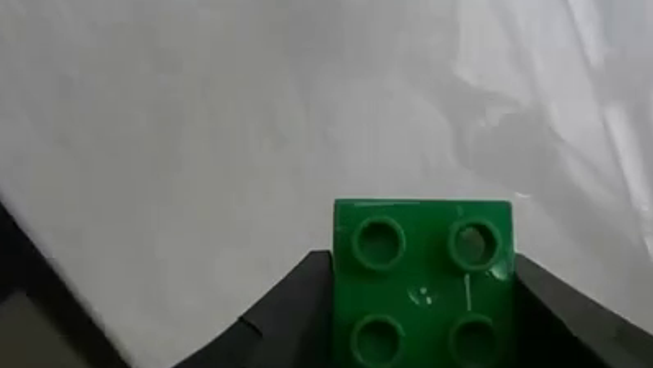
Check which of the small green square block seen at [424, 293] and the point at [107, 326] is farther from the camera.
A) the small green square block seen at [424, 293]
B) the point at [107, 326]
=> B)
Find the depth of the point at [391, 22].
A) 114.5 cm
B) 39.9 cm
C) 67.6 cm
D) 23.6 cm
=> D)
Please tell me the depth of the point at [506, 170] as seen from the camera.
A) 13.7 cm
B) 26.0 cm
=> B)
